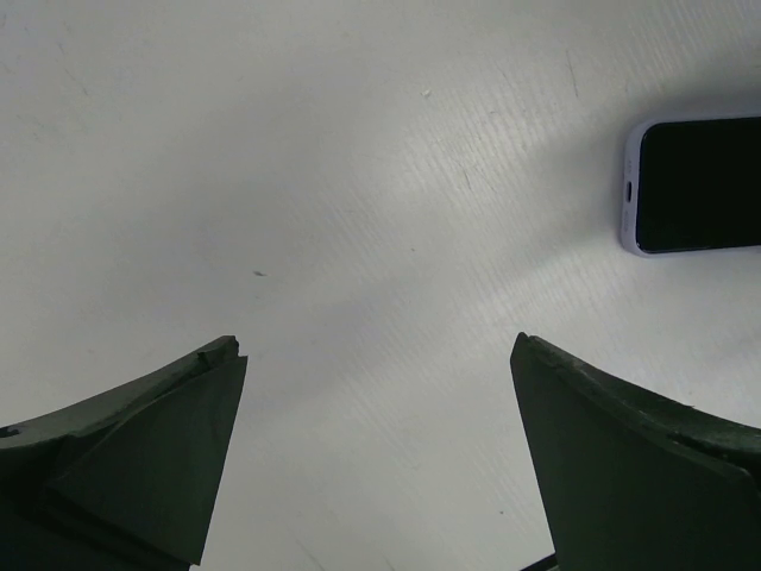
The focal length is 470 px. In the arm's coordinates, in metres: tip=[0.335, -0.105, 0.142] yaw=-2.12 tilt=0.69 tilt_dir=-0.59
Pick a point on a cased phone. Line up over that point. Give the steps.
Cased phone: at (695, 184)
Spot straight below the gripper: (378, 283)
Error right in the image ≈ 0.173 m
Error up in the image ≈ 0.055 m
Image right, in the arm's axes = (cos(yaw), sin(yaw)) = (cos(-2.12), sin(-2.12)) = (-0.522, -0.853)
Image up, in the arm's axes = (-sin(yaw), cos(yaw)) = (0.853, -0.522)
Move = error right × image right + error up × image up = 0.173 × (-0.522, -0.853) + 0.055 × (0.853, -0.522) = (-0.043, -0.176) m
Goal = tip + move = (0.335, -0.105) + (-0.043, -0.176) = (0.292, -0.281) m
Length of the move = √((-0.043)² + (-0.176)²) = 0.181 m
Lined up before moving (within 0.02 m)? 0.181 ≥ 0.02, so no
